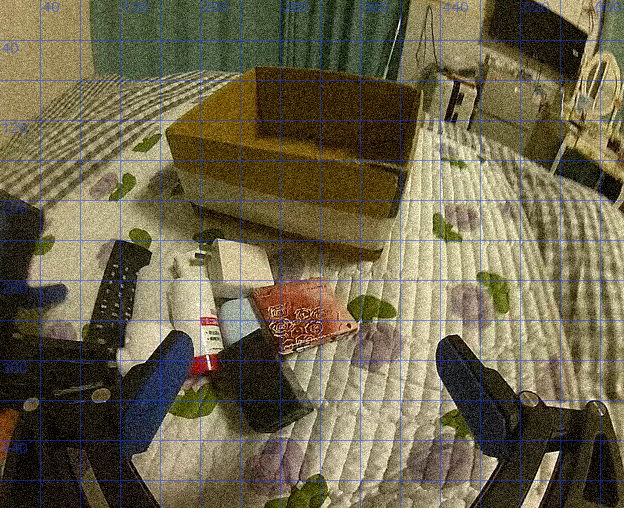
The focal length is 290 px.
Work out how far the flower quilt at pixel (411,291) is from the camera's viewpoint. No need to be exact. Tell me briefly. It's roughly 257mm from the lens.
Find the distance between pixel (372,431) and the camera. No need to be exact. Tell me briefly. Approximately 177mm.
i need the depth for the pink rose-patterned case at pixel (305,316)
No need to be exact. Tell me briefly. Close to 235mm.
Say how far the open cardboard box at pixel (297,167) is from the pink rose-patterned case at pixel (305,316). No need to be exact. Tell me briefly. About 117mm, straight-line.
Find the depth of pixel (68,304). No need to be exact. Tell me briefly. It's 210mm away.
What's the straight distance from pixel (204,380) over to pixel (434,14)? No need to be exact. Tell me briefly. That's roughly 2299mm.
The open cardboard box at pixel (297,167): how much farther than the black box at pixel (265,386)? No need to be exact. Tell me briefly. Looks like 37mm.
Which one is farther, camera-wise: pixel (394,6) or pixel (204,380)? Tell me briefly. Pixel (394,6) is more distant.
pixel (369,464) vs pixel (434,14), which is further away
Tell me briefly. pixel (434,14)
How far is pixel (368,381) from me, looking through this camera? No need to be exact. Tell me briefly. Pixel (368,381) sits about 204mm away.
